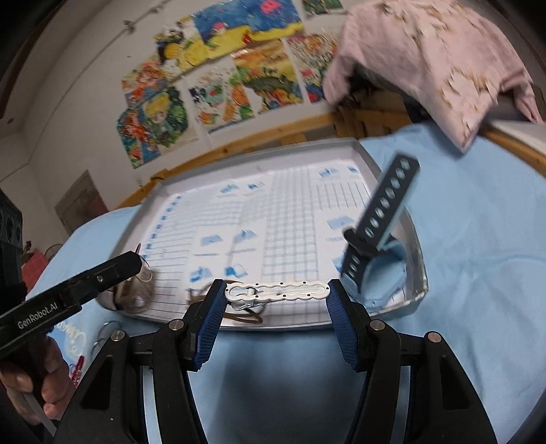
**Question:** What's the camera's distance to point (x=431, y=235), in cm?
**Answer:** Around 14.0 centimeters

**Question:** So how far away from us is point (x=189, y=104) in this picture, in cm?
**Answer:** Around 88.1 centimeters

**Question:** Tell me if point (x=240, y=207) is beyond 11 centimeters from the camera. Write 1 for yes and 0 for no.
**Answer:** 1

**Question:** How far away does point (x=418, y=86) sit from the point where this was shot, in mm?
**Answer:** Around 218 millimeters

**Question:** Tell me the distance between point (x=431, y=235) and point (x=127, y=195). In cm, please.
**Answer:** Around 156.7 centimeters

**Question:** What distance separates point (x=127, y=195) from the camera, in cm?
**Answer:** Around 117.9 centimeters

